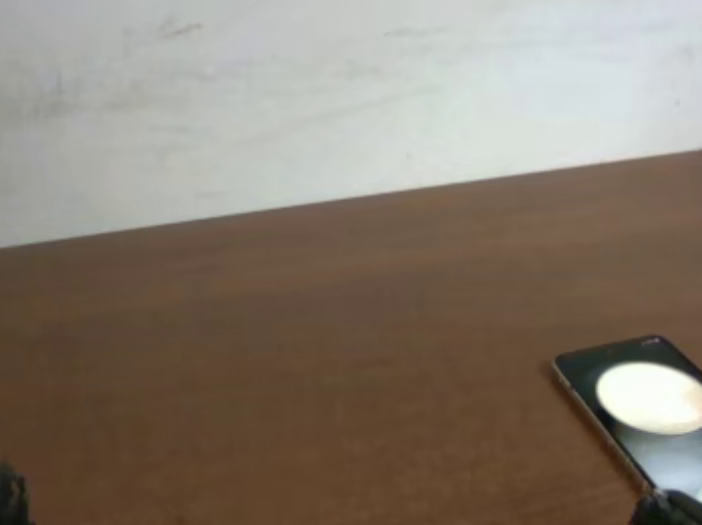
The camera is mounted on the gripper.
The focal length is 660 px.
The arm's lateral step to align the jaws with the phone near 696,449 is 6.6 in to the right.
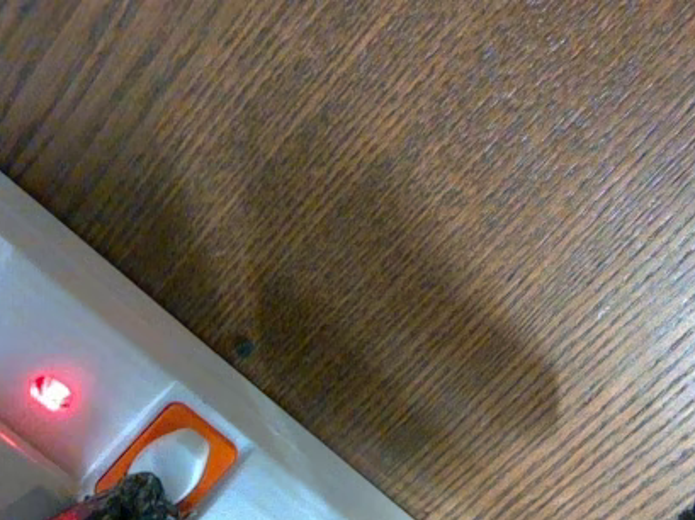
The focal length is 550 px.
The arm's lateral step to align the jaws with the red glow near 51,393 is 2.6 in to the left.
